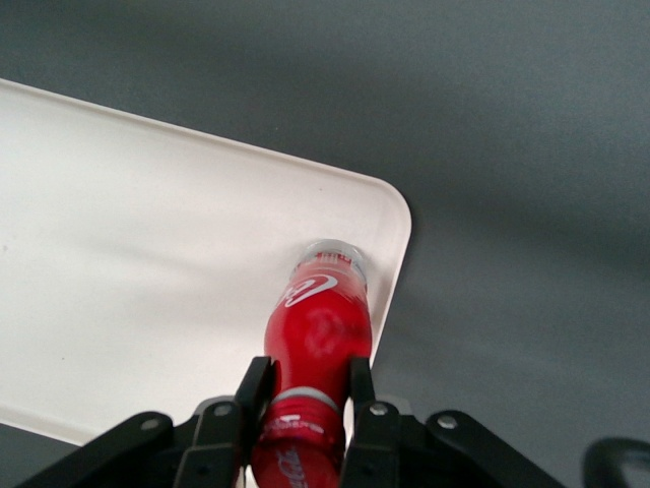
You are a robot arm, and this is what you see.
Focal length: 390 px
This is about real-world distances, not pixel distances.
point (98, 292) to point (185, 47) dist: 20.1 cm
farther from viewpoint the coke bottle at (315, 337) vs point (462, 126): point (462, 126)
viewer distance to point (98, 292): 30.8 cm
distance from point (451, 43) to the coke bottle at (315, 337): 24.2 cm
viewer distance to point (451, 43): 28.3 cm
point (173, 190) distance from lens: 29.8 cm
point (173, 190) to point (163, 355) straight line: 13.1 cm
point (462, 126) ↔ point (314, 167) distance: 11.4 cm
